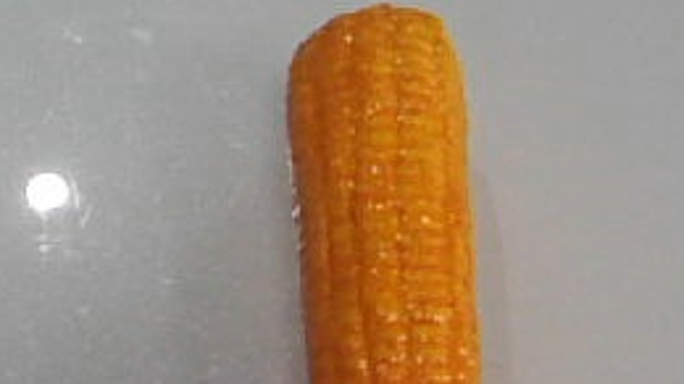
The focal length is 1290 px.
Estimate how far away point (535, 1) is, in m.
0.37
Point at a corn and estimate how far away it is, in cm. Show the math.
Position in the image: (374, 103)
Edges: (304, 290), (472, 277)
Size in pixels = sqrt((472 - 304)^2 + (290 - 277)^2) = 169 px
Real size: about 3.8 cm
Depth = focal length * real size / size in pixels = 1290 * 3.8 / 169 = 29.0 cm
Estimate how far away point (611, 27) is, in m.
0.36
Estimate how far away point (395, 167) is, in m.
0.30
